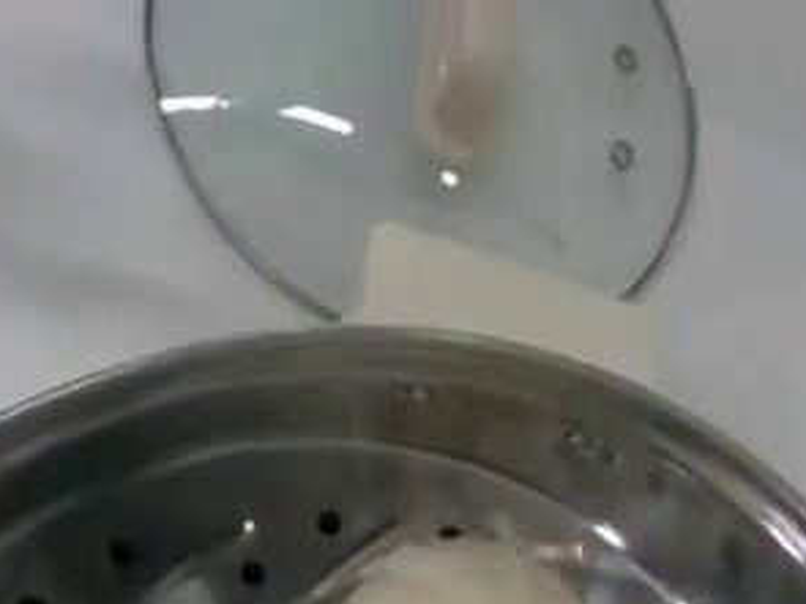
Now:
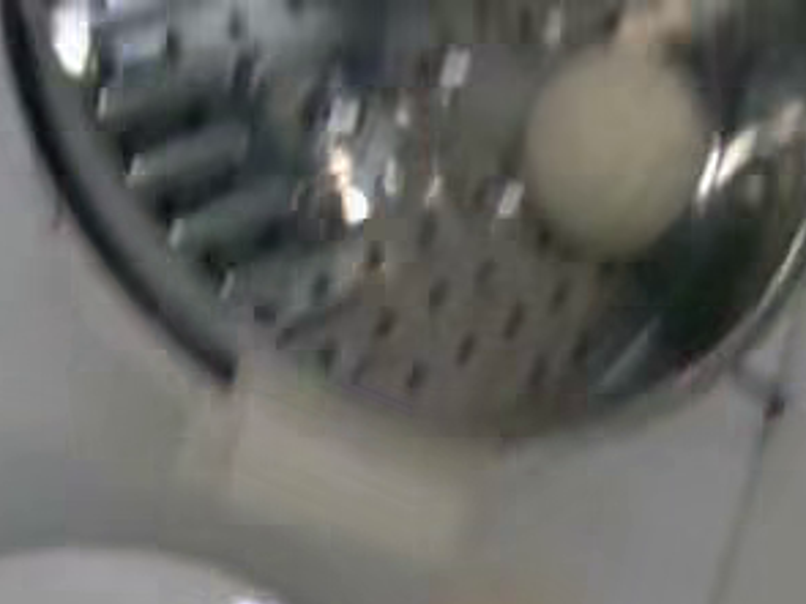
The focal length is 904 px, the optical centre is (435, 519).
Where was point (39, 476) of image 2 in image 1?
out of view
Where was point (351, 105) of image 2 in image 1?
out of view
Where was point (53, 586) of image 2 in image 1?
out of view
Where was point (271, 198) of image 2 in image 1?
out of view
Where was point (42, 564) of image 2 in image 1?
out of view
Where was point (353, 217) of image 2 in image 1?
out of view
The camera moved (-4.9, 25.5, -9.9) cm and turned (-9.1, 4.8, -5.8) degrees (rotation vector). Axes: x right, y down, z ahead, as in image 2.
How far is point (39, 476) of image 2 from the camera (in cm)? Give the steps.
Same point in image 1: out of view, so can't triangulate
Depth by eye ≈ 42.5 cm
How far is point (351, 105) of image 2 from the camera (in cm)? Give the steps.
Same point in image 1: out of view, so can't triangulate
Depth by eye ≈ 33.1 cm
